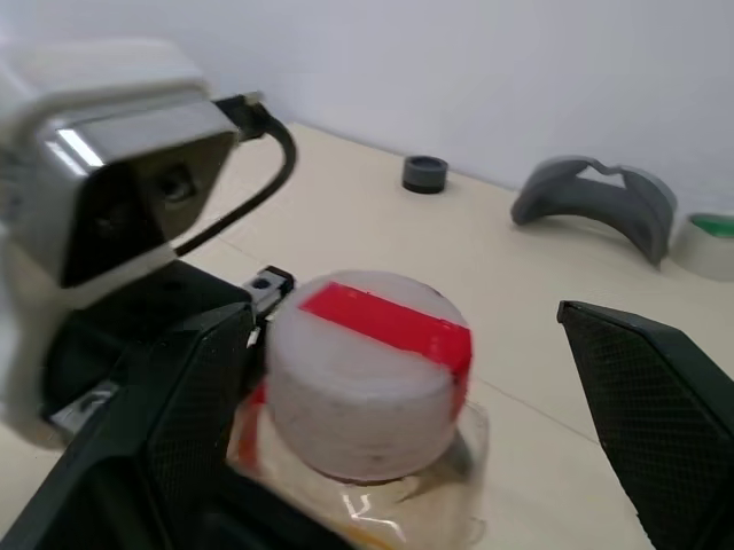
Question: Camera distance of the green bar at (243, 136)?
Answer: This image doesn't seem to have a green bar in it.

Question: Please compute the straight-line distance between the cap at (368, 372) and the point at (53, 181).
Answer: 0.066 m

